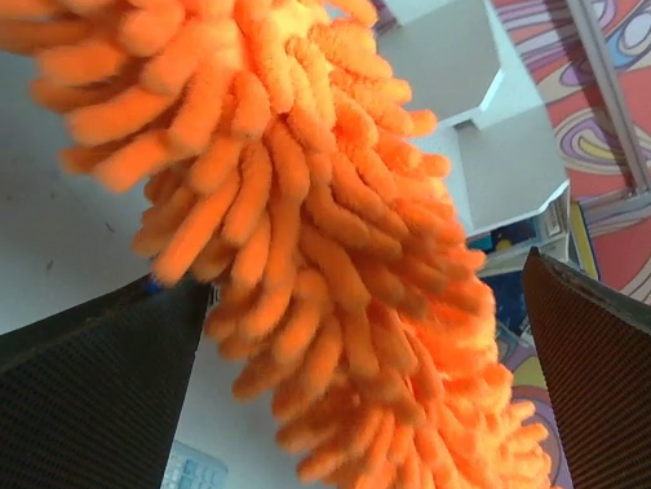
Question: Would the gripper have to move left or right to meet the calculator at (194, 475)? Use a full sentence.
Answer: To reach the calculator at (194, 475), the hand has to go left.

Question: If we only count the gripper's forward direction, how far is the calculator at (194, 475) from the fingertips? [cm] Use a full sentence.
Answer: The forward distance from the fingertips along the gripper's pointing direction to the calculator at (194, 475) is 1.4 centimetres.

